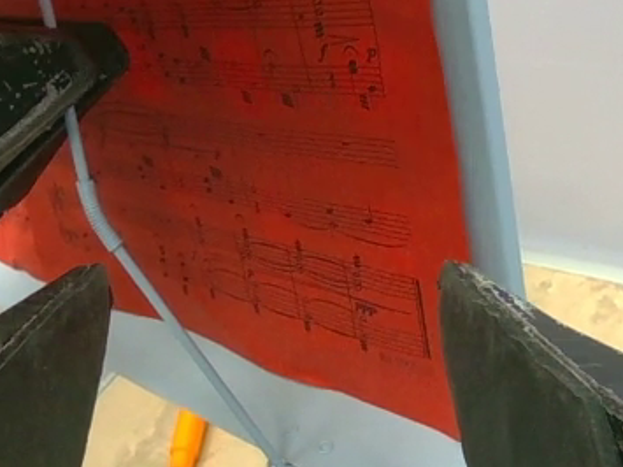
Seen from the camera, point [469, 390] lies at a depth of 131mm.
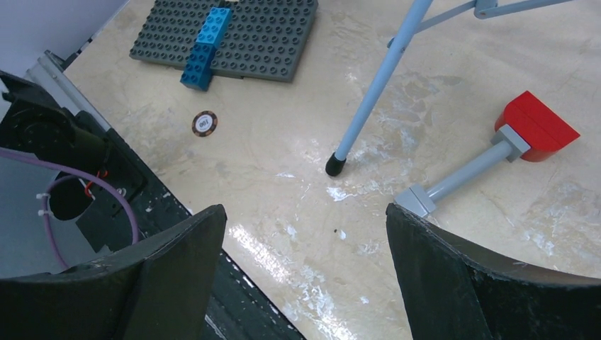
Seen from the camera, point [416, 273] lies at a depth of 110mm.
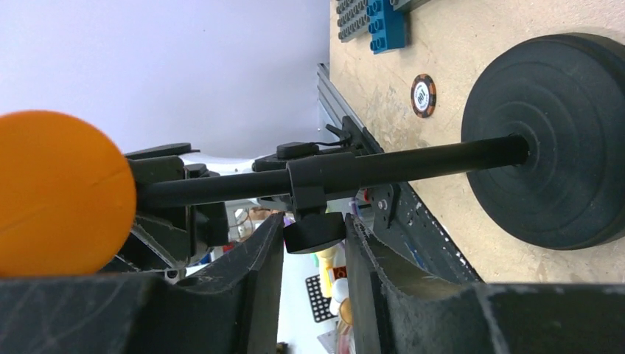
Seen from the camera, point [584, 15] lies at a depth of 150mm.
